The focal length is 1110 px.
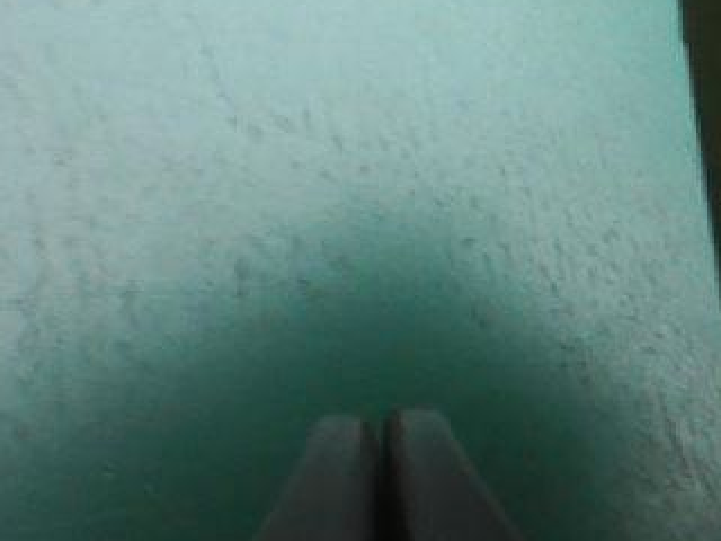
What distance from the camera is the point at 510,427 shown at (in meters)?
0.34

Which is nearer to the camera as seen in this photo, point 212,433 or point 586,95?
point 212,433

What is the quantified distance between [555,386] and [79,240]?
15.7 cm

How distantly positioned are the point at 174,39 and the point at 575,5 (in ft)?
0.61

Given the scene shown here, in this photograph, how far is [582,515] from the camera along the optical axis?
34.4cm

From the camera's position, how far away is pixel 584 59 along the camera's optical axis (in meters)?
0.44

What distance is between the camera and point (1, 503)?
260 millimetres

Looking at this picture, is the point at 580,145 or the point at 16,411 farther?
the point at 580,145

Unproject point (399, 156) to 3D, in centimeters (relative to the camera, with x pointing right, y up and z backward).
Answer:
(1.3, 3.8, -36.5)

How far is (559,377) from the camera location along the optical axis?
0.36 metres

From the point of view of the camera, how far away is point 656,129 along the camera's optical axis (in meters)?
0.44

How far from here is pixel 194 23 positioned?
345 mm

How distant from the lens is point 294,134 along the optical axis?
0.35 m

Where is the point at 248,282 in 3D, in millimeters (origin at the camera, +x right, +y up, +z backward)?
(-32, -3, -317)

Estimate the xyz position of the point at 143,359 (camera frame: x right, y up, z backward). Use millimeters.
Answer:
(-56, -23, -291)

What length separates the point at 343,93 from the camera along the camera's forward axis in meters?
0.36

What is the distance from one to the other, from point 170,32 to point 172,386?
11.3 centimetres

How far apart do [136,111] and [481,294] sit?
0.12 meters

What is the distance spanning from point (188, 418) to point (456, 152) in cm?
14.2

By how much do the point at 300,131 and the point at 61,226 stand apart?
87 mm

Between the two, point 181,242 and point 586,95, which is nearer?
point 181,242
